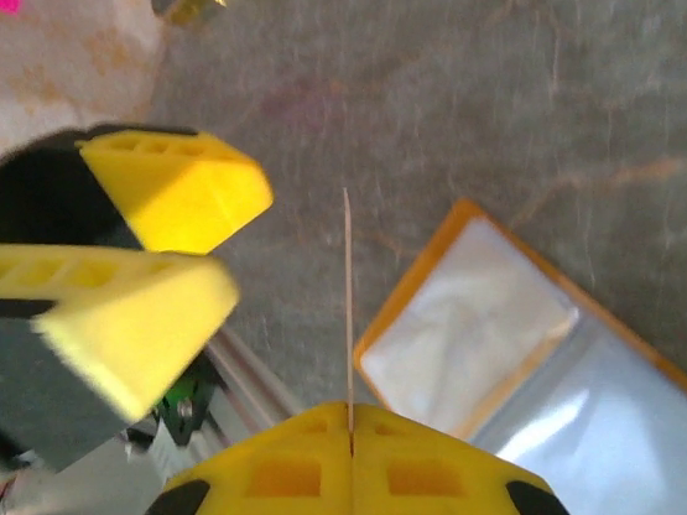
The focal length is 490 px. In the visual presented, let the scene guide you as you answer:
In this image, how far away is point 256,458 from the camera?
7.1 cm

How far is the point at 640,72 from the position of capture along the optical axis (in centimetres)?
17.6

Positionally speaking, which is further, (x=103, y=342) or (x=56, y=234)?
(x=56, y=234)

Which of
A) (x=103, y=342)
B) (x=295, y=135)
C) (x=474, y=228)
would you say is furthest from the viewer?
(x=295, y=135)

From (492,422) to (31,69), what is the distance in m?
0.62

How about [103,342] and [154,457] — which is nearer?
[103,342]

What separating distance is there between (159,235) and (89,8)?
54.0cm

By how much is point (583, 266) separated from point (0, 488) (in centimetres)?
94.6

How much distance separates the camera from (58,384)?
106 millimetres

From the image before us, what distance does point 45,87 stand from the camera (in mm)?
573

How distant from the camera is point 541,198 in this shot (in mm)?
198

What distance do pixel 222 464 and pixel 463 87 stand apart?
0.21 metres

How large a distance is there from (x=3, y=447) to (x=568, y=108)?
8.85 inches

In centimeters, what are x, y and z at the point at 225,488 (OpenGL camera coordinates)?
(-1.5, -3.0, -6.3)

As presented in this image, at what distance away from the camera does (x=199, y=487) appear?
0.207 feet

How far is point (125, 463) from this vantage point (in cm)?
46.6

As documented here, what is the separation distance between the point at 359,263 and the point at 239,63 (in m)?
0.24

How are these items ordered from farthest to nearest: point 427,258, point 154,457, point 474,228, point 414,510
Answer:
point 154,457
point 427,258
point 474,228
point 414,510

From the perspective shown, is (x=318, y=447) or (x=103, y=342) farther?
(x=103, y=342)

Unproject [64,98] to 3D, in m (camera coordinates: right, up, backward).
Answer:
(-0.339, 0.194, -0.589)

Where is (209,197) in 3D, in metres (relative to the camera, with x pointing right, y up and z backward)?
(-0.046, 0.021, -0.166)

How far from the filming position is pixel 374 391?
24.3cm

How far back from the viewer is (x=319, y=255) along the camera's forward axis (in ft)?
0.98
